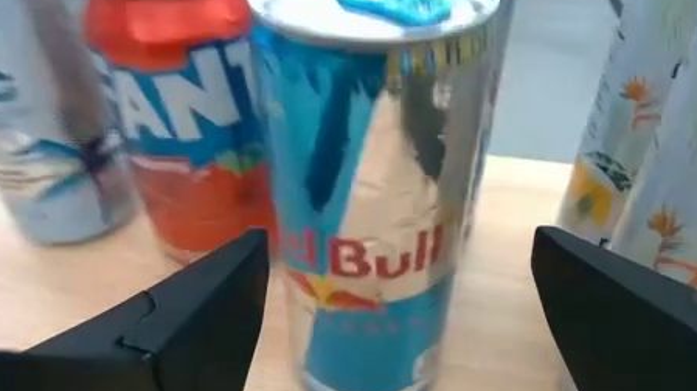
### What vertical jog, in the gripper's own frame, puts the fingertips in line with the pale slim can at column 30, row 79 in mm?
Approximately 19 mm up.

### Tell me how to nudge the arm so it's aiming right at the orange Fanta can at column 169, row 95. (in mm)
Shift 71 mm left and 18 mm up.

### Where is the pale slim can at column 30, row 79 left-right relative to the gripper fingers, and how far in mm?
Something like 132 mm left.

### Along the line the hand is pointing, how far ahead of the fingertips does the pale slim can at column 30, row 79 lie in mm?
86 mm forward.

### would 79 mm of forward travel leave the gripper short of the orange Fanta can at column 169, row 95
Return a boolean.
False

